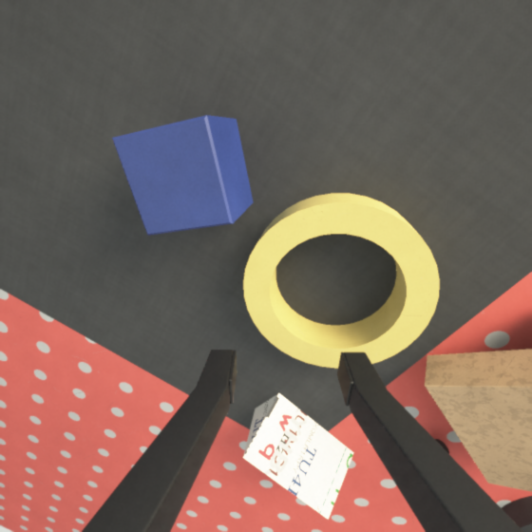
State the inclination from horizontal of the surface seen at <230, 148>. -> approx. 90°
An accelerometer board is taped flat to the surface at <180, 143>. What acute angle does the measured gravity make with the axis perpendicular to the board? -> approx. 0°
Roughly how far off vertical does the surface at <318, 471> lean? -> approx. 37°
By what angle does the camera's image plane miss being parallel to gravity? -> approx. 63°
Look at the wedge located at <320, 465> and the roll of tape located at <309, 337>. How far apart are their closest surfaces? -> approx. 6 cm
